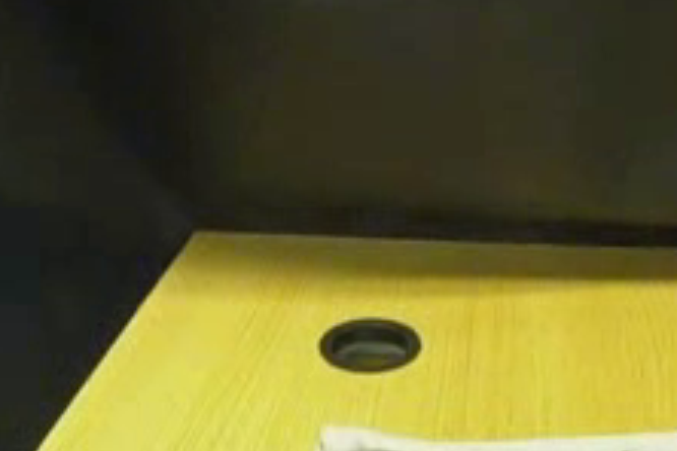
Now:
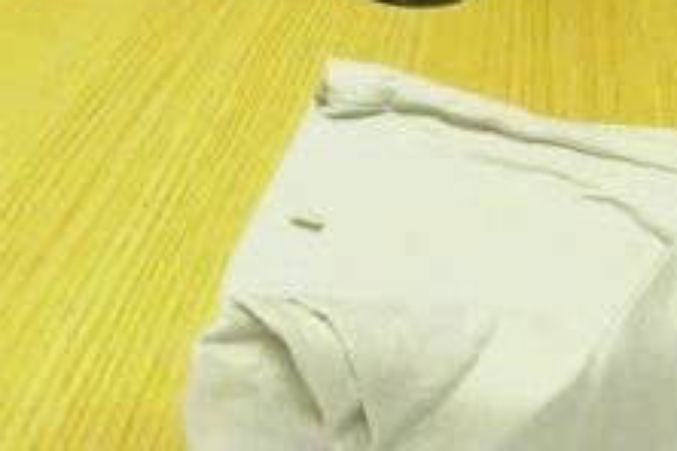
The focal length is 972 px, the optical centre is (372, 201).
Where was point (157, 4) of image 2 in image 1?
[204, 386]
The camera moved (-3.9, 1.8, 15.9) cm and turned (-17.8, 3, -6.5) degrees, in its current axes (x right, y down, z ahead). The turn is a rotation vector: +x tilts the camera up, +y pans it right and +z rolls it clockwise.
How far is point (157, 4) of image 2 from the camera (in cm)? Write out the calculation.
Match in image 1: (204, 386)
Lens distortion: too large to triangulate
Depth by eye ≈ 29.6 cm
